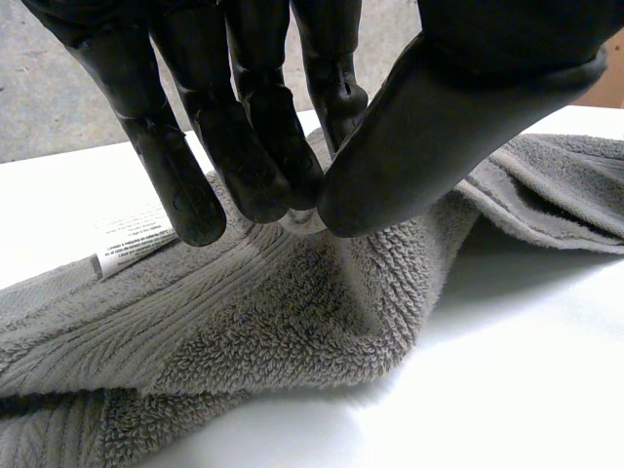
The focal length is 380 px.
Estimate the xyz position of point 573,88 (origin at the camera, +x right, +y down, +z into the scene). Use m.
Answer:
(0.043, -0.024, 0.062)

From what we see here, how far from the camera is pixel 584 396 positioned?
154 millimetres

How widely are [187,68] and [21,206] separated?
38.2 cm

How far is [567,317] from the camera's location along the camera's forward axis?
0.620 feet

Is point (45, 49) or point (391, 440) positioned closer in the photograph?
point (391, 440)

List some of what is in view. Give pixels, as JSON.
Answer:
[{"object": "small white label", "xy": [132, 249]}]

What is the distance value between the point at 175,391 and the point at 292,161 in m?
0.10

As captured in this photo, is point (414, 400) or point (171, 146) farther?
point (414, 400)

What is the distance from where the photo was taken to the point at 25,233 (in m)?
0.33

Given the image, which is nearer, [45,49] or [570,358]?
[570,358]

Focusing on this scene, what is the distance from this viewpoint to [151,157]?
4.56 inches

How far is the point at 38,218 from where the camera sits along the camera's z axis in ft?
1.19

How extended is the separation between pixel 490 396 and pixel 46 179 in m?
0.54

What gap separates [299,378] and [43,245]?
0.905 feet

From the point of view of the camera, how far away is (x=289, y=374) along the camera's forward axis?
15.4cm

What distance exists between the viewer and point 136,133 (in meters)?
0.12

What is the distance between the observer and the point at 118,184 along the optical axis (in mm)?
439

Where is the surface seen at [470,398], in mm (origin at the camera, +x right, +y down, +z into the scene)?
(64, 66, 155)
